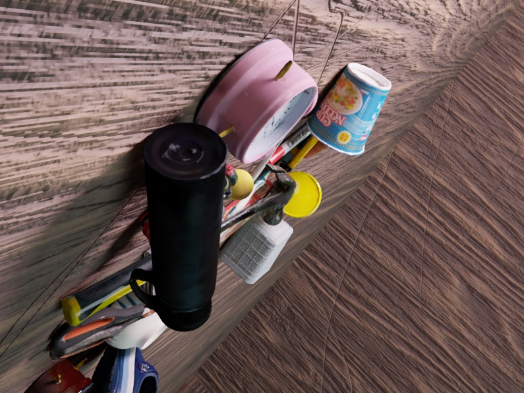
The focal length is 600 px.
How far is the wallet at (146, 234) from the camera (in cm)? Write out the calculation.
Opposite edges: (140, 254), (223, 210)
Physical span across the view ~ 12.7 cm
Span in pixels = sqrt((223 - 140)**2 + (254 - 210)**2) = 94 px
Depth = focal length * physical span / span in pixels = 600 * 12.7 / 94 = 81.1 cm
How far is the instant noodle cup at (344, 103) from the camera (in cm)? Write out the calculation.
Opposite edges: (370, 67), (330, 147)
Physical span across the view ~ 13.1 cm
Span in pixels = sqrt((370 - 330)**2 + (147 - 67)**2) = 89 px
Depth = focal length * physical span / span in pixels = 600 * 13.1 / 89 = 88.3 cm
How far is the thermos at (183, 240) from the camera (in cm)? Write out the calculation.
Opposite edges: (189, 123), (170, 328)
Physical span across the view ~ 19.5 cm
Span in pixels = sqrt((189 - 170)**2 + (328 - 123)**2) = 206 px
Depth = focal length * physical span / span in pixels = 600 * 19.5 / 206 = 56.8 cm
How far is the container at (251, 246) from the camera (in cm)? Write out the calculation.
Opposite edges: (282, 210), (229, 267)
Physical span across the view ~ 14.8 cm
Span in pixels = sqrt((282 - 229)**2 + (267 - 210)**2) = 78 px
Depth = focal length * physical span / span in pixels = 600 * 14.8 / 78 = 113.8 cm
